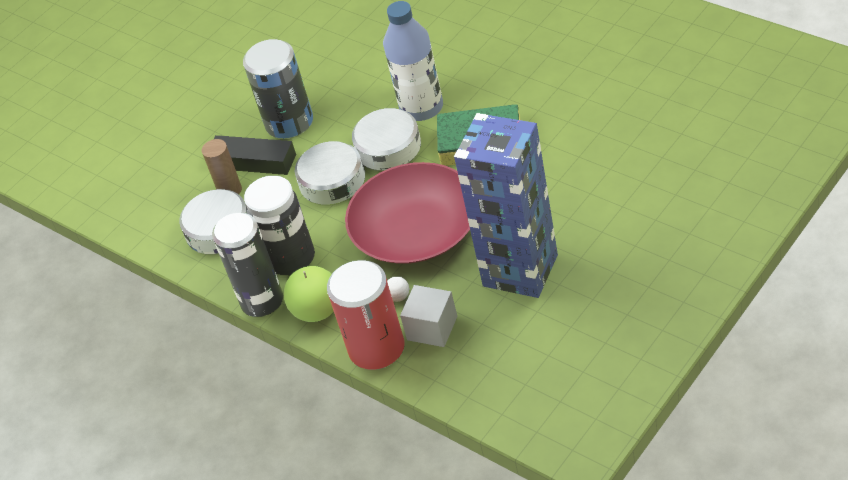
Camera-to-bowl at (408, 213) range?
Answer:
about 1.92 meters
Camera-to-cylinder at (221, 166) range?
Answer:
about 1.95 meters
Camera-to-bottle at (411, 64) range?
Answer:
about 1.96 meters
